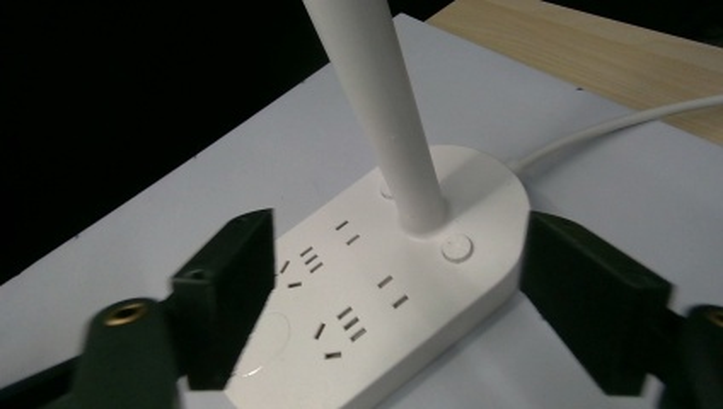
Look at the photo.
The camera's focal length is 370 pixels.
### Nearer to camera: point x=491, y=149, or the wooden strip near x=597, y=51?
Point x=491, y=149.

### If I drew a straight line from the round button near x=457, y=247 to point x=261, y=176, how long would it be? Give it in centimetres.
Approx. 18.8 centimeters.

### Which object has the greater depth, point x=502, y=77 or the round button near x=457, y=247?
Point x=502, y=77.

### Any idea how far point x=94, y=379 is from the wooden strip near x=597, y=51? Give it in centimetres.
Approx. 36.3 centimeters.

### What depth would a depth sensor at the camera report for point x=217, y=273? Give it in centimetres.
Approx. 6.8 centimeters.

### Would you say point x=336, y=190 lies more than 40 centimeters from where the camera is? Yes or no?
No.

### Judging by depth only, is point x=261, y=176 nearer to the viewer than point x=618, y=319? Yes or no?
No.

